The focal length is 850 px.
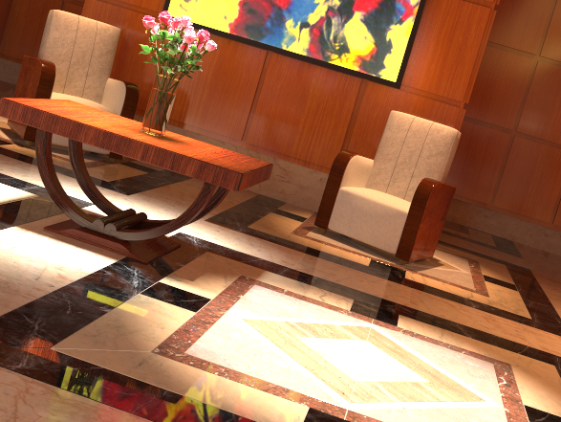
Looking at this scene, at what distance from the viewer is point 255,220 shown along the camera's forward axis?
18.7 feet

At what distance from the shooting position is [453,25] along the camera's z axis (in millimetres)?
6414

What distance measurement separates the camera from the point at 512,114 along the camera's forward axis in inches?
335

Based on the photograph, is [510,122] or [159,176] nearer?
[159,176]

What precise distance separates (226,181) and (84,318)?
0.96 metres

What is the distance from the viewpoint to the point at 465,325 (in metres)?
4.50

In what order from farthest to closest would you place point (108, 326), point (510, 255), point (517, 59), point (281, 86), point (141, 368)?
point (517, 59) → point (510, 255) → point (281, 86) → point (108, 326) → point (141, 368)

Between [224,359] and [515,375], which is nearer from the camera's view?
[224,359]

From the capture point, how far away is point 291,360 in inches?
126

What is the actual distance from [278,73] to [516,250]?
3043mm

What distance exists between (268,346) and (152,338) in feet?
1.58

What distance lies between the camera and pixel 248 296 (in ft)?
12.7

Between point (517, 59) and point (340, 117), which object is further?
point (517, 59)

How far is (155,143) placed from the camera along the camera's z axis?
3.84 m

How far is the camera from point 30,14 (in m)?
9.31

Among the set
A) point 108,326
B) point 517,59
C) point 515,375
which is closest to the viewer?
point 108,326

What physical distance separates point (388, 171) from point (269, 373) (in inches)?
130

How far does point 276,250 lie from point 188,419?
8.38 ft

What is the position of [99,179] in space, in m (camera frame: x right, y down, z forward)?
(-1.16, -0.21, 5.53)

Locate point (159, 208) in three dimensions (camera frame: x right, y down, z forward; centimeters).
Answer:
(-73, -2, 519)

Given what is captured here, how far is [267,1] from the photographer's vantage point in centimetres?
658

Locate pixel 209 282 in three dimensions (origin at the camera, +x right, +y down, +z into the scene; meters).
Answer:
(-0.32, 0.32, 3.90)

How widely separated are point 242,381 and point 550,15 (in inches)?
264
